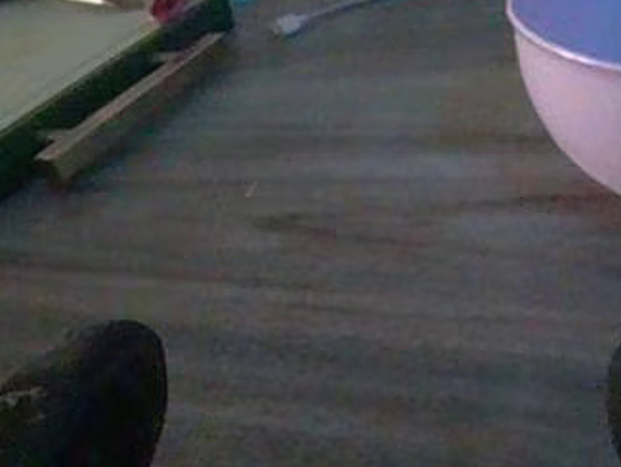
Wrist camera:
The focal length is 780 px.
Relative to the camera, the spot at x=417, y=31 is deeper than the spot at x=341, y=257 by 16.5 cm.
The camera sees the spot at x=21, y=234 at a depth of 29.4 cm.
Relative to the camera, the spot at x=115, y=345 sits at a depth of 9.0 cm.
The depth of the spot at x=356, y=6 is 45.9 cm.
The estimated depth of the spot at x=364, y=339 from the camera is 20.7 cm.
